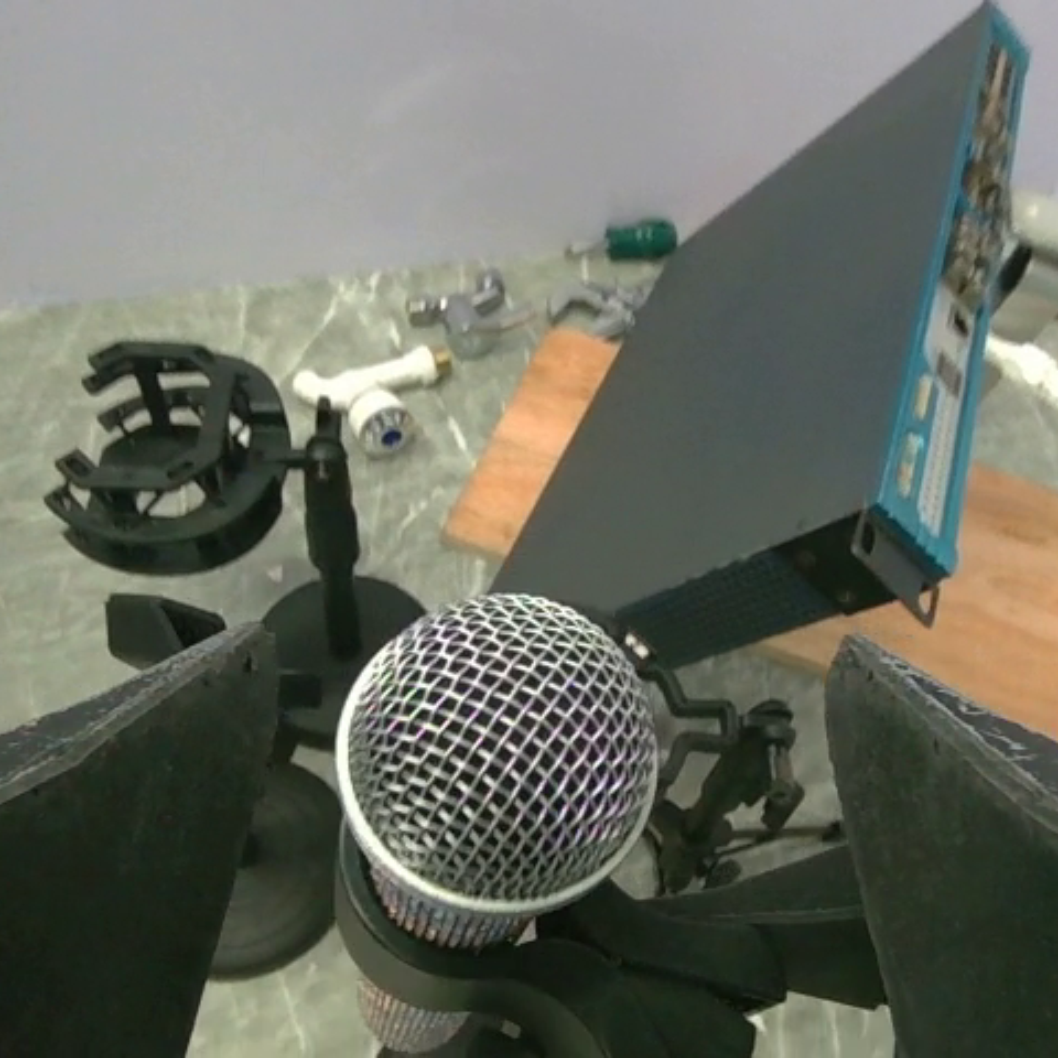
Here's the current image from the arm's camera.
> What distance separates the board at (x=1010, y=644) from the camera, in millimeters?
Approx. 623 mm.
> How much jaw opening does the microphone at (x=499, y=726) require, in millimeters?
Approx. 53 mm.
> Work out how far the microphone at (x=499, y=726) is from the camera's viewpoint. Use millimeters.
Approx. 146 mm.
